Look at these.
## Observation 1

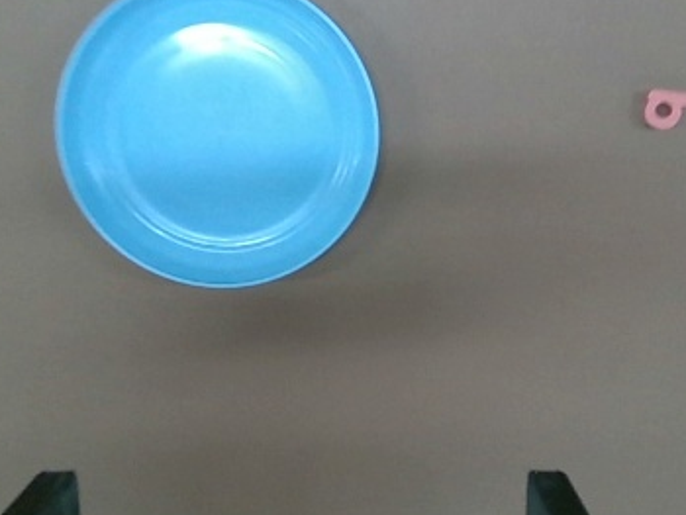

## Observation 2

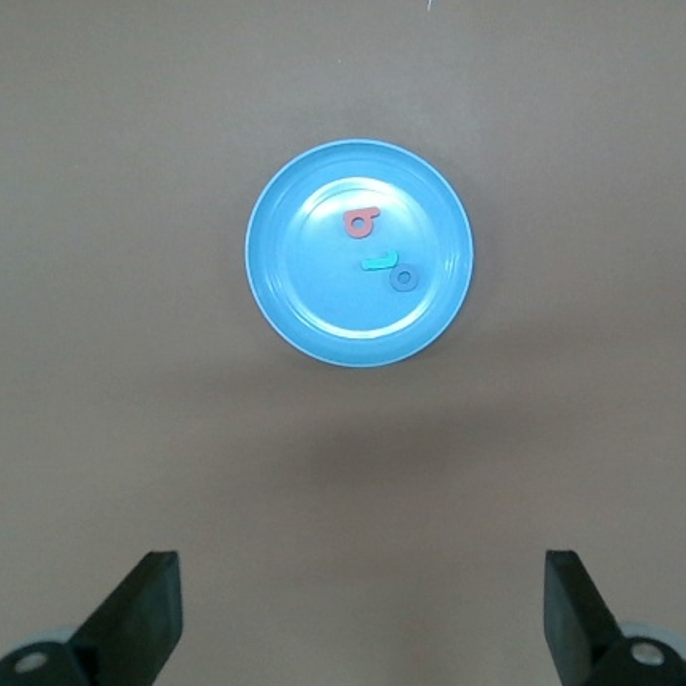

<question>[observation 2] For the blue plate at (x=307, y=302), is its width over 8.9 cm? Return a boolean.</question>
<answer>True</answer>
